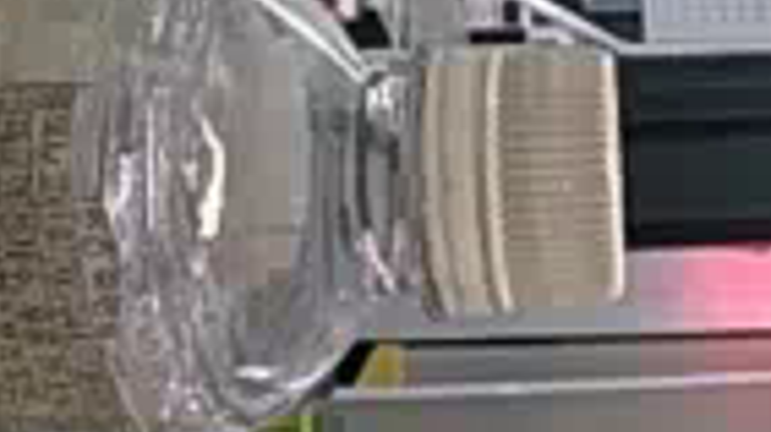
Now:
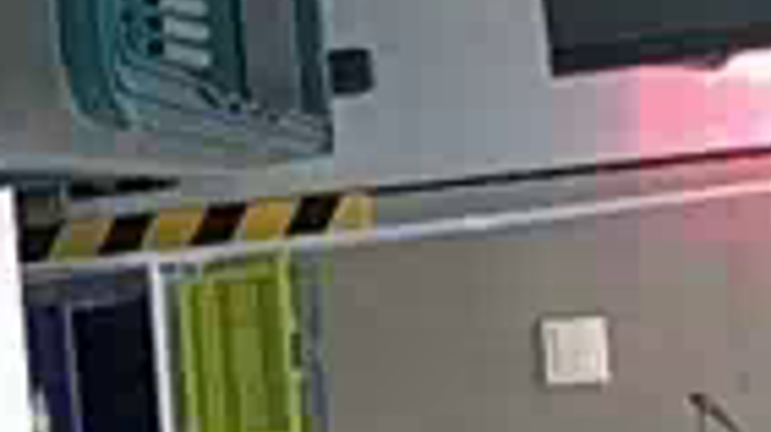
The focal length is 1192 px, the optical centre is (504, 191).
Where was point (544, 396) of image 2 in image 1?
out of view
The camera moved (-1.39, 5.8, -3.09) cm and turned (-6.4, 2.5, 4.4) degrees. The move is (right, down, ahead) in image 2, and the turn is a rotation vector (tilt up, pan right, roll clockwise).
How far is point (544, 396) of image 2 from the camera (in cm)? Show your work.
Same point in image 1: out of view, so can't triangulate
Depth by eye ≈ 231.5 cm
